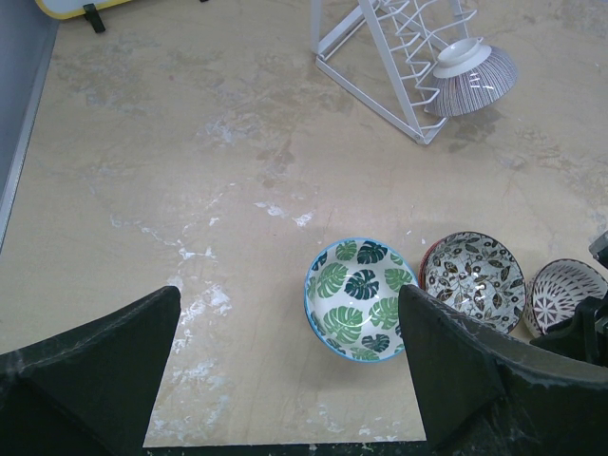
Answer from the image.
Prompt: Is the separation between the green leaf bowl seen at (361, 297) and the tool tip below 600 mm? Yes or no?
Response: Yes

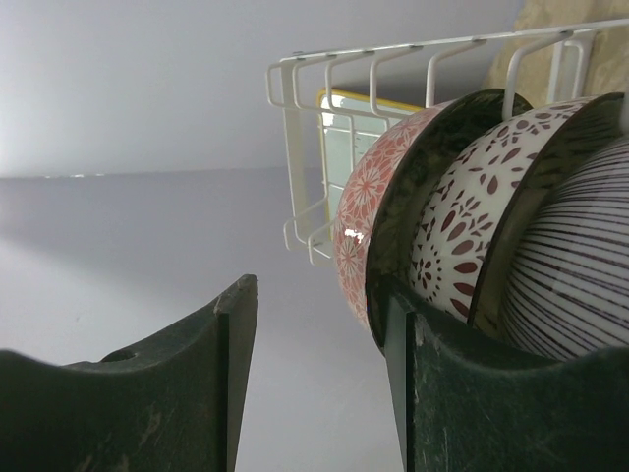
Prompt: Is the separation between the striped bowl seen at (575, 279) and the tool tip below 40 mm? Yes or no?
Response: No

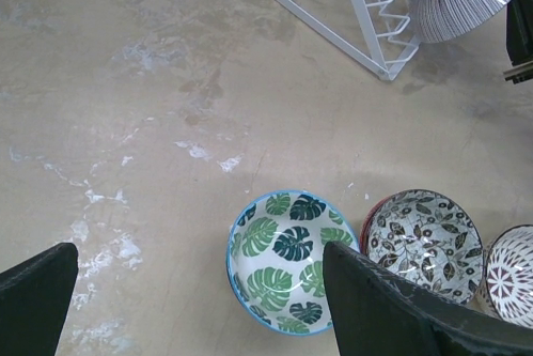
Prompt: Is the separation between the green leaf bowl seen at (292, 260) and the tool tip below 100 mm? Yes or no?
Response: No

